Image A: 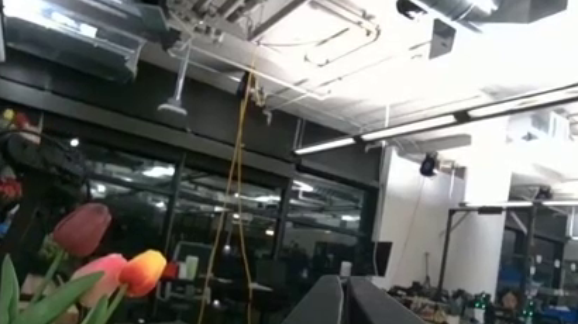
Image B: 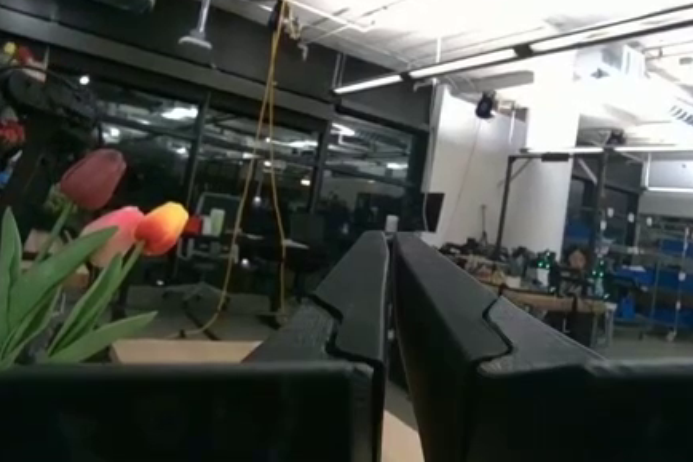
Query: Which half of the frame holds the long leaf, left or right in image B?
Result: Left.
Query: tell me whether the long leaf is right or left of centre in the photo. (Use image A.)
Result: Left.
